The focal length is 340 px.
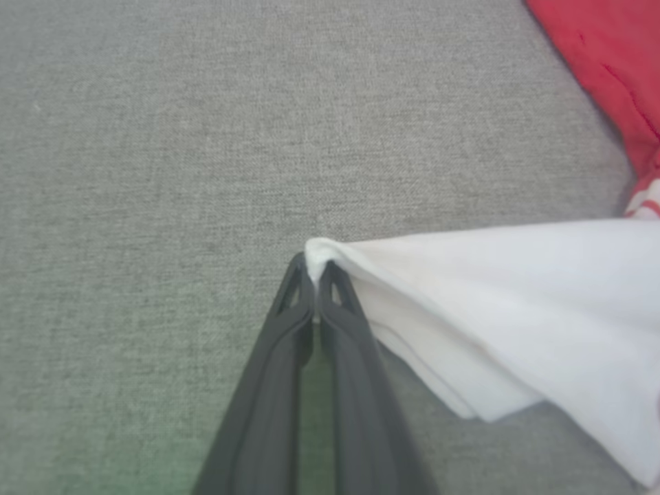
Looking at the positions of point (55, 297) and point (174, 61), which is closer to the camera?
point (55, 297)

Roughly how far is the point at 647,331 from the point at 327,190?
105 mm

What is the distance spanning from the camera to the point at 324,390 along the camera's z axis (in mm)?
93

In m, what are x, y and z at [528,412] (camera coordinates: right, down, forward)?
(0.056, 0.047, 0.094)

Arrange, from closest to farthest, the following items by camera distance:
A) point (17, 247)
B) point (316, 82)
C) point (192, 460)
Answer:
point (192, 460)
point (17, 247)
point (316, 82)

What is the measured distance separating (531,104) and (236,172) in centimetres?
12.2

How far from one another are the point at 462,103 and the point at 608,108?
59mm

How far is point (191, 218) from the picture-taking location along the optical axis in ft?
0.374

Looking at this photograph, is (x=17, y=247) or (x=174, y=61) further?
(x=174, y=61)

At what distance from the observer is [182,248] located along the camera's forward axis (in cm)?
11.0

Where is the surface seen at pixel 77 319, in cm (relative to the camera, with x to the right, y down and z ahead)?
(-7.7, 2.2, 10.2)

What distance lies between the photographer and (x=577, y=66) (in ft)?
0.456

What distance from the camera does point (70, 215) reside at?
0.381ft

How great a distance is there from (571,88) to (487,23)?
5.4 centimetres

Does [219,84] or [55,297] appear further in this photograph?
[219,84]

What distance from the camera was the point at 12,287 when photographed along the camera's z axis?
0.349 feet

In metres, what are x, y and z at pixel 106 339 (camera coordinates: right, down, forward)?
(-0.067, 0.027, 0.100)

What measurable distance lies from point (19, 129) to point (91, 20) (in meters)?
0.078

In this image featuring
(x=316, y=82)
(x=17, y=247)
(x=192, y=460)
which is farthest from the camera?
(x=316, y=82)

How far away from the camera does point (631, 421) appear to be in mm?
86

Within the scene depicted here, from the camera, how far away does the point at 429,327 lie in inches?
3.84

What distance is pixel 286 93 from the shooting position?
0.137 meters

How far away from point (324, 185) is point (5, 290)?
110mm
